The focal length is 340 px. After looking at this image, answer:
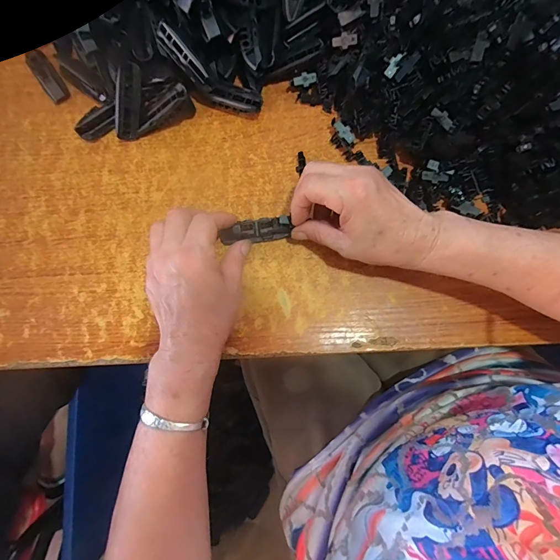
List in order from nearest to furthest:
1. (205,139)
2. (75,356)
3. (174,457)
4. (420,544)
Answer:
(420,544) < (174,457) < (75,356) < (205,139)

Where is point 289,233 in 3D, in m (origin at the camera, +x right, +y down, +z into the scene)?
(0.009, -0.046, 0.328)

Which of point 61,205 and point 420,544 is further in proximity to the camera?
point 61,205

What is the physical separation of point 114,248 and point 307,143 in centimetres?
23.3

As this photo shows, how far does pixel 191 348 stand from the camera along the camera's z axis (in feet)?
0.869

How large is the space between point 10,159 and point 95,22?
172 mm

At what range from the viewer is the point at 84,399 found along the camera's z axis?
60.1 cm

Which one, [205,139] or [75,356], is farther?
[205,139]

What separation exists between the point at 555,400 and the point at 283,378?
258mm

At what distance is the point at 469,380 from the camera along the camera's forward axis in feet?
1.158

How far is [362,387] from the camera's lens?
432 mm

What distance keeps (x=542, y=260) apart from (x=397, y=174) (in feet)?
0.509

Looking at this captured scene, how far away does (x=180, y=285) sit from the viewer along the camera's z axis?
0.267 m

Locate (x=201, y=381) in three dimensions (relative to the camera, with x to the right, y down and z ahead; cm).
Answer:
(-6.1, 8.0, 26.5)

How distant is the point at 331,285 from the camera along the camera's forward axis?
13.16 inches

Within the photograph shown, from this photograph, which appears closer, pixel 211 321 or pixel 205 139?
pixel 211 321

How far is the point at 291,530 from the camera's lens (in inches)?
14.57

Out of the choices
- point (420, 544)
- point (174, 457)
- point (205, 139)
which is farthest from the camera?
point (205, 139)

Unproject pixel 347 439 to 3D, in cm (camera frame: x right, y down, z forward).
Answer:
(7.4, 17.4, 36.6)

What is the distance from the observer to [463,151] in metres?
0.326

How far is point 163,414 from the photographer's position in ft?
0.832

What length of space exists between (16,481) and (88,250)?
397 mm

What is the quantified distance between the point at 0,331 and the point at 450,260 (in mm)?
423
